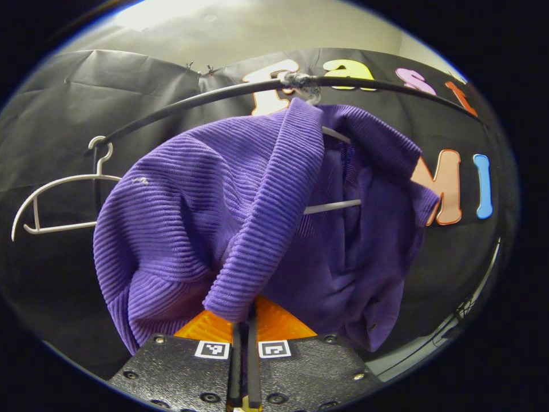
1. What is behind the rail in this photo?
A black sheet-like backdrop with colourful letters on it hangs behind the rail.
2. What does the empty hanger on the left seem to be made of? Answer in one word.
Plastic
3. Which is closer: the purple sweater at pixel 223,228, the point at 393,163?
the purple sweater at pixel 223,228
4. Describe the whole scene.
A purple ribbed garment hangs on a white hanger from a dark curved-looking rail, with another white hanger to its left. Behind it is a black backdrop decorated with colourful letters. A black gripper with orange parts and two square markers reaches in from the bottom, at the lower edge of the garment.
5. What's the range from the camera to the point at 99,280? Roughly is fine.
0.06 m
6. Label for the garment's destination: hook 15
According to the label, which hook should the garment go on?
The garment should go on hook 15.
